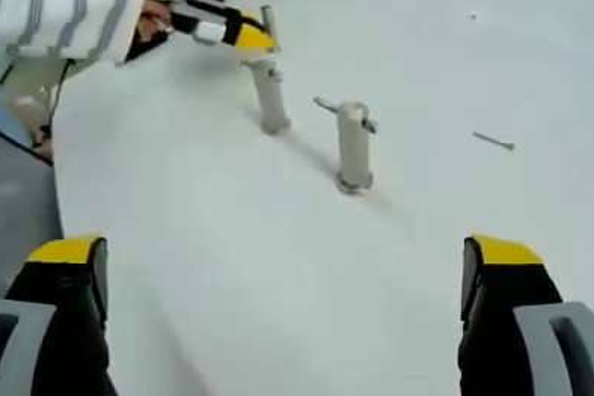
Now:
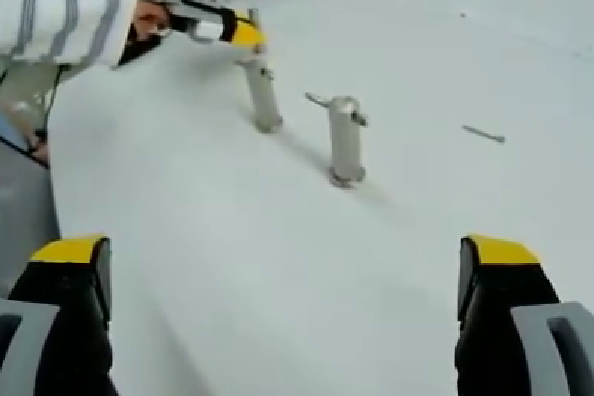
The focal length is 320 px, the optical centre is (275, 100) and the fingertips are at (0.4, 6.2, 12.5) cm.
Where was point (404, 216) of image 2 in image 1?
[411, 222]
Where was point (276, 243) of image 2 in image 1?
[282, 248]
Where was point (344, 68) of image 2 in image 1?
[353, 69]
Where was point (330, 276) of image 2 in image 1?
[336, 282]
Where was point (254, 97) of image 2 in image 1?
[261, 98]
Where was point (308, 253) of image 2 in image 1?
[314, 259]
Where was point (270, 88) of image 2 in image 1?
[278, 90]
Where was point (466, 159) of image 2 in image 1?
[473, 166]
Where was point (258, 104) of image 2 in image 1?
[265, 106]
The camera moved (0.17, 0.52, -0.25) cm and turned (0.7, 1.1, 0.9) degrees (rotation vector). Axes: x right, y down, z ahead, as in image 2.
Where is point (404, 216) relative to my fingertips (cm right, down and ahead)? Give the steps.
Match in image 1: (411, 222)
Lens distortion: too large to triangulate
Depth by eye ≈ 18.6 cm
Right of the camera ≈ 8.4 cm
Down from the camera ≈ 7.5 cm
From the fingertips = (right, down, depth) − fingertips = (8.4, 7.5, 18.6) − (0.4, 6.2, 12.5) = (8.0, 1.3, 6.1) cm
Between the fingers? no
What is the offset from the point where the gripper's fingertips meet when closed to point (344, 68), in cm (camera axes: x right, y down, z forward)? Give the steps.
Match in image 1: (353, 69)
Lens distortion: small
Corrected for the turn = (353, 69) rotated by (-0.7, -1.1, -0.9) degrees = (346, 72)
Parallax in y = 72 − 68 = 4 px, too small to triangulate
Depth by eye ≈ 36.1 cm
Right of the camera ≈ 8.0 cm
Down from the camera ≈ -3.7 cm
From the fingertips = (right, down, depth) − fingertips = (8.0, -3.7, 36.1) − (0.4, 6.2, 12.5) = (7.6, -9.9, 23.6) cm
Between the fingers? no
